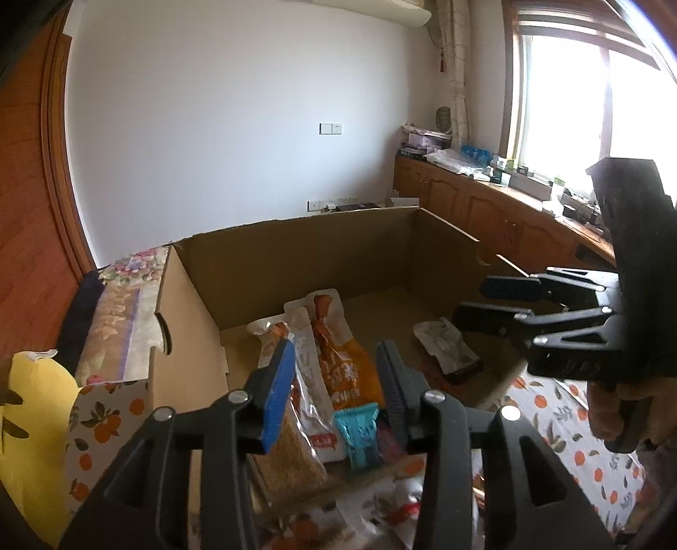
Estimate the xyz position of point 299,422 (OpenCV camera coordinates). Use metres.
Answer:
(-0.029, 0.111, 0.183)

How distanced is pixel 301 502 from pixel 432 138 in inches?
80.59

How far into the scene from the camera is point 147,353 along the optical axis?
0.491m

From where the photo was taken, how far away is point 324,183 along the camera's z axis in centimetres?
183.0

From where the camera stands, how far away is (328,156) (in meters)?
1.714

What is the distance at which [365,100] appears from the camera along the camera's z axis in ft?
5.058

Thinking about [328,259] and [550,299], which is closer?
[550,299]

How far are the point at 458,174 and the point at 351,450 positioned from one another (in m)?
1.632

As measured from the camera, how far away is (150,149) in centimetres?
116.9

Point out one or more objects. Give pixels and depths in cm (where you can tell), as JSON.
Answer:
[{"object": "floral blanket", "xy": [123, 322], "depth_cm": 53.5}, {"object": "small teal packet", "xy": [360, 436], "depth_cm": 17.5}, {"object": "brown cracker pack", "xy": [288, 461], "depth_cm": 14.9}, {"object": "open cardboard box", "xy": [296, 254], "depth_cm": 27.6}, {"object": "orange-print cloth", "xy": [593, 457]}, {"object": "orange snack packet", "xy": [339, 356], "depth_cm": 23.9}]

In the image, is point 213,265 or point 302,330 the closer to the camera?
point 213,265

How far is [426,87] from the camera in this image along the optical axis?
1.600 m

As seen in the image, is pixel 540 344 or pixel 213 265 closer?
pixel 540 344

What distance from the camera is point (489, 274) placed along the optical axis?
0.771ft

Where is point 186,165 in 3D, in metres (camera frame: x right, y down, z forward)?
(-0.962, -0.749, 1.347)

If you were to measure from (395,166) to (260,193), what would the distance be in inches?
43.07

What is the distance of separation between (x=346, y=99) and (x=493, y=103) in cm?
105.5

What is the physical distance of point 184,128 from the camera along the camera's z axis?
47.31 inches
